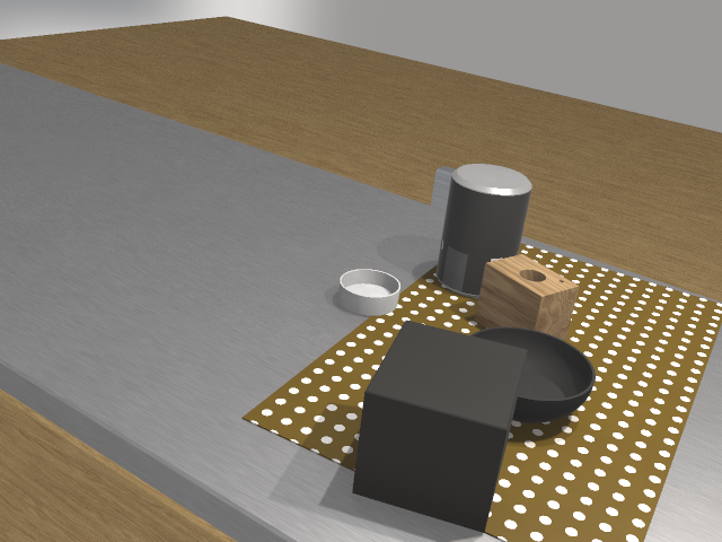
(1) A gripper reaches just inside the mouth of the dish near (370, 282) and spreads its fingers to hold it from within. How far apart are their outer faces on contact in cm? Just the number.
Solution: 5
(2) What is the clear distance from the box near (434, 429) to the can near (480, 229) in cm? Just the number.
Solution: 20
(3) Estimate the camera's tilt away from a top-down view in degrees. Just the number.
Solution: 64
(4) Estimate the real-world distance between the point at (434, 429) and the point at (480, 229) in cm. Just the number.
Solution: 30
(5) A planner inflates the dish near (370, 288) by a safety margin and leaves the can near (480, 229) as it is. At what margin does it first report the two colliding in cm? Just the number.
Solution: 5
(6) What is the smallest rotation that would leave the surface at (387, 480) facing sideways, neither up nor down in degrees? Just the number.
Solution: 0
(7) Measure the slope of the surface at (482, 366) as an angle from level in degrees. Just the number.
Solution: 0
